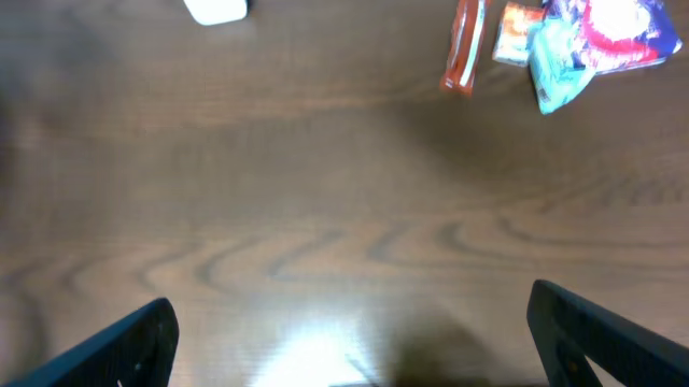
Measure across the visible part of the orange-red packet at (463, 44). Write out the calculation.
Real size ≈ 3.9 cm
Edge pixels: (451, 42), (479, 47)
Apparent size = √((479 - 451)² + (47 - 42)²) = 28 px
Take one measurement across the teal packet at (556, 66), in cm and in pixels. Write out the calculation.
Real size ≈ 9.5 cm
Edge pixels: (539, 31), (572, 99)
Apparent size = √((572 - 539)² + (99 - 31)²) = 76 px
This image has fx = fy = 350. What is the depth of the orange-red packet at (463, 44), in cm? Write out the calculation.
Depth = focal length × real size / apparent size = 350 × 3.9 / 28 = 48.8 cm
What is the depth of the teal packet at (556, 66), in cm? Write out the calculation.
Depth = focal length × real size / apparent size = 350 × 9.5 / 76 = 43.8 cm
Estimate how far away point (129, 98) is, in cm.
55.9
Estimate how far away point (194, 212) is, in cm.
50.0
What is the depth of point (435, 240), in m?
0.453
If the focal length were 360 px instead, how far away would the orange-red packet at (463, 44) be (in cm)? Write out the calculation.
Depth = focal length × real size / apparent size = 360 × 3.9 / 28 = 50.1 cm
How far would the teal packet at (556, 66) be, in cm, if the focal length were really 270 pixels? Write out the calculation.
Depth = focal length × real size / apparent size = 270 × 9.5 / 76 = 33.8 cm
